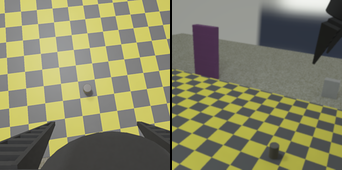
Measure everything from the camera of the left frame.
Input: If I'm looking through this camera, how far away is the cylinder at [87, 88]?
1: 587 mm
2: 401 mm
Output: 2
Input: Depth reading at the spot at pixel [69, 58]?
1: 1479 mm
2: 457 mm
3: 822 mm
Output: 2
Input: Is the spot at pixel [43, 9] in excess of 970 mm from the lens?
1: No
2: Yes
Output: 1
Input: In this picture, how far from the camera is the spot at pixel [13, 56]?
1: 453 mm
2: 317 mm
Output: 1
Input: what is distance of the spot at pixel [152, 75] to the camera
1: 453 mm
2: 70 mm
3: 130 mm
4: 243 mm
Output: 1
